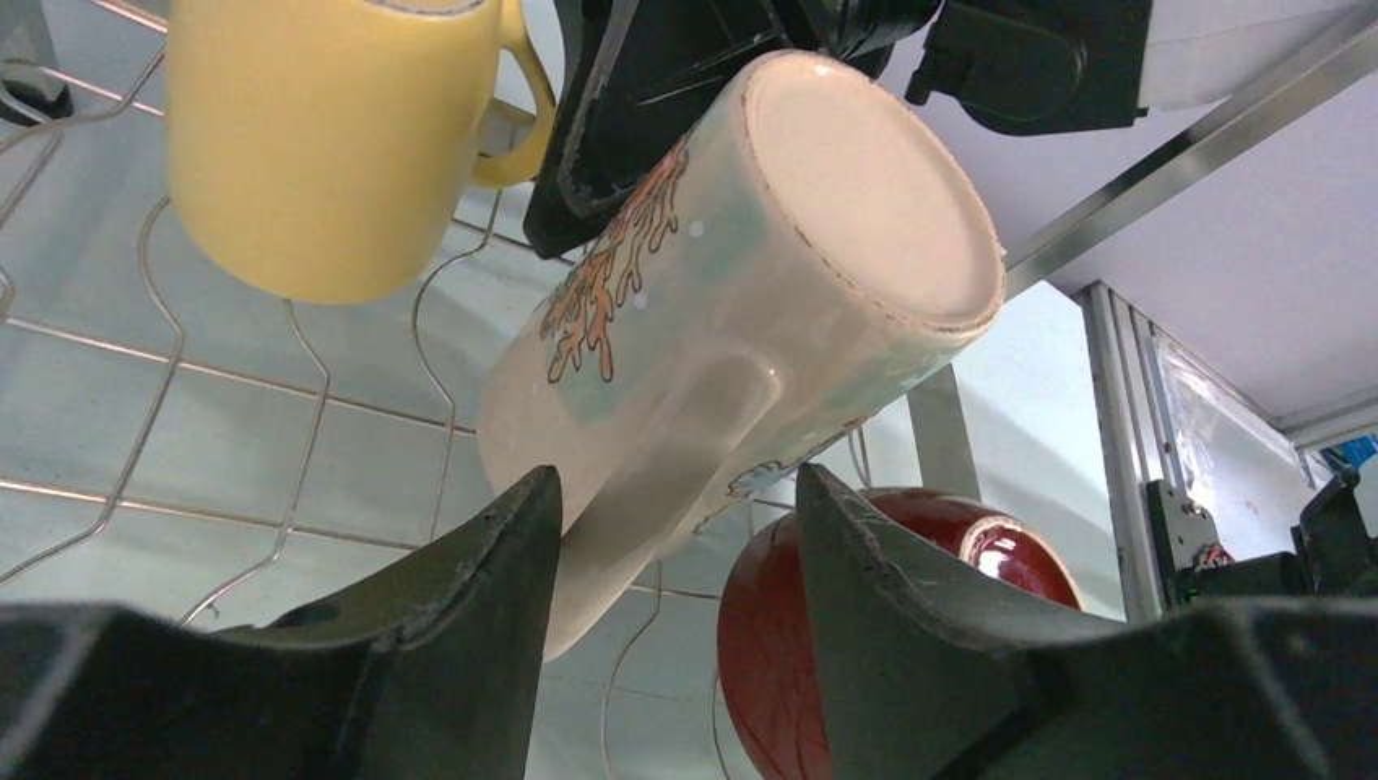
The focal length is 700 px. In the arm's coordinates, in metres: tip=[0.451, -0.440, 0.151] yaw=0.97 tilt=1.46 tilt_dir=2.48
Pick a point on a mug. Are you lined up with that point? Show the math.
Mug: at (327, 90)
Going straight down, the gripper lands at: (685, 476)
Gap right in the image: about -0.090 m
Gap up in the image: about 0.079 m
Image right, in the arm's axes = (cos(yaw), sin(yaw)) = (cos(0.97), sin(0.97)) = (0.565, 0.825)
Image up, in the arm's axes = (-sin(yaw), cos(yaw)) = (-0.825, 0.565)
Move = gap right * image right + gap up * image up = -0.090 * (0.565, 0.825) + 0.079 * (-0.825, 0.565) = (-0.116, -0.030) m
Target = tip + move = (0.451, -0.440) + (-0.116, -0.030) = (0.335, -0.470) m
Length of the move = sqrt((-0.116)^2 + (-0.030)^2) = 0.120 m
Lined up (within 0.02 m)? 0.120 >= 0.02, so no
